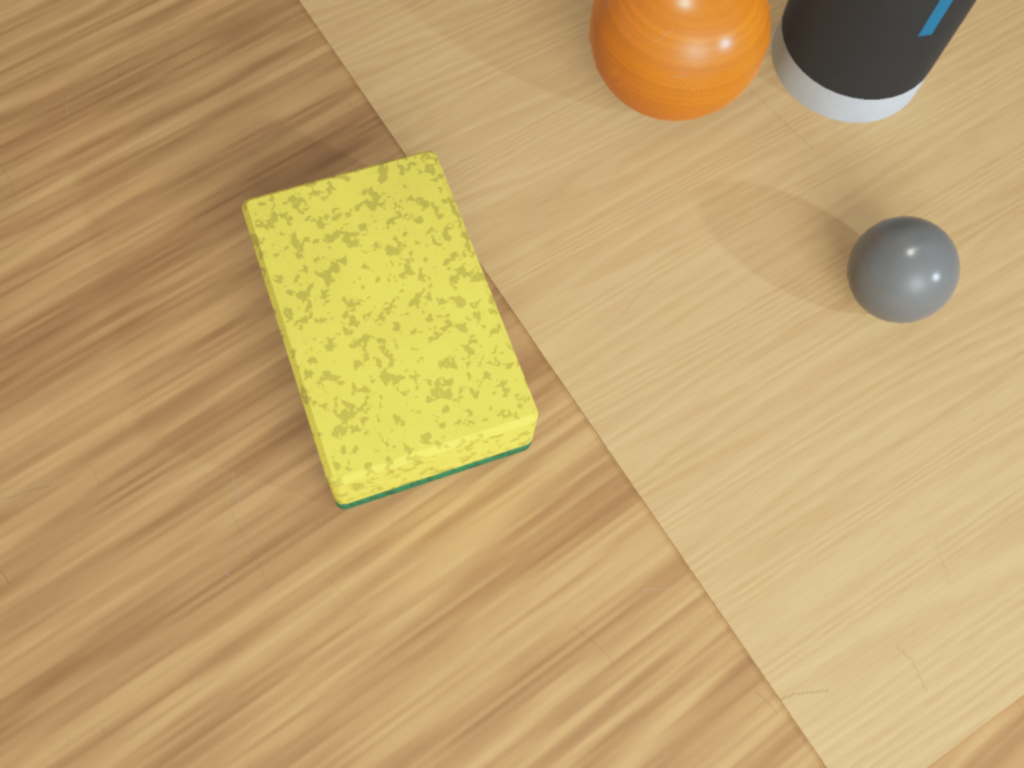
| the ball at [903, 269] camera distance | 370 millimetres |
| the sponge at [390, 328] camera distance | 354 millimetres |
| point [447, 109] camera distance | 425 millimetres |
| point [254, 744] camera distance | 335 millimetres |
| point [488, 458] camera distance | 367 millimetres |
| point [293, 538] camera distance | 360 millimetres |
